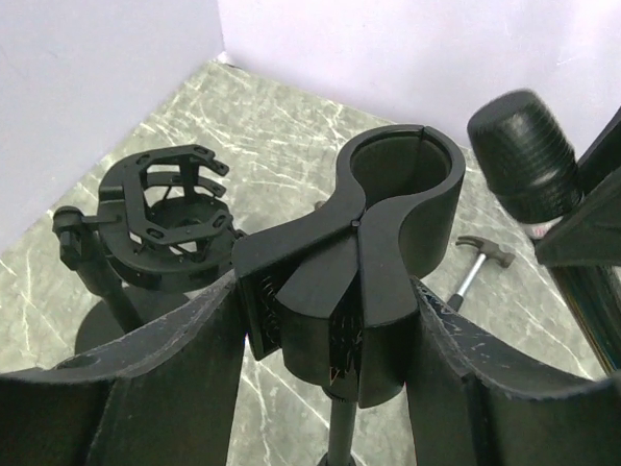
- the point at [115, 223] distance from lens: 29cm
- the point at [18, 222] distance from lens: 49cm
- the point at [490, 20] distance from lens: 51cm
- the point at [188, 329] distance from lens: 10cm
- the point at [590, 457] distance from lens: 4cm
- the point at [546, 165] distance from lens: 20cm
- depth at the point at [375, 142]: 16cm
